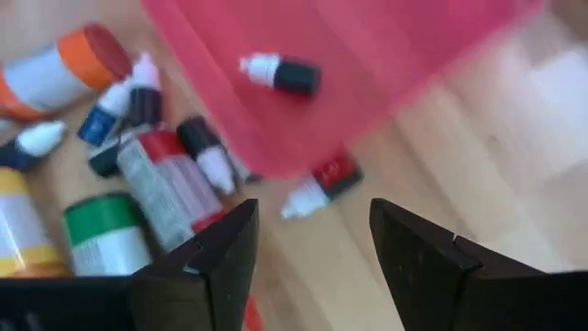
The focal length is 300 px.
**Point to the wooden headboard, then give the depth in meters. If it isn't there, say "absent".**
absent

**Between pixel x=418, y=267 and the small red-and-dark bottle, what's closest to the camera? If it isn't there, say "absent".**
pixel x=418, y=267

**Estimate the distance between the camera and pixel x=245, y=301. I need it in meters.**
~0.085 m

